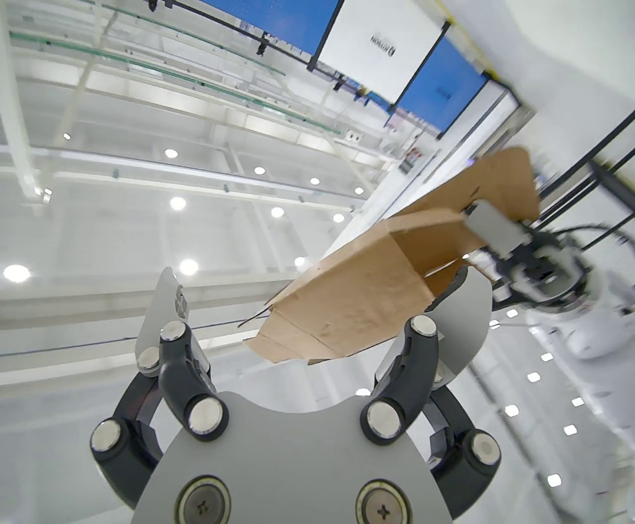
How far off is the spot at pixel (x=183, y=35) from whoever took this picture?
11.1 feet
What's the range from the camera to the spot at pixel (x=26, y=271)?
9.1 feet
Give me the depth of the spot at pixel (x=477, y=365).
13.3 feet
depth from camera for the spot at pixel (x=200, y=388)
0.2 feet
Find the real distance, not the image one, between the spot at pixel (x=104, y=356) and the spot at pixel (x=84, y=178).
8.4 feet
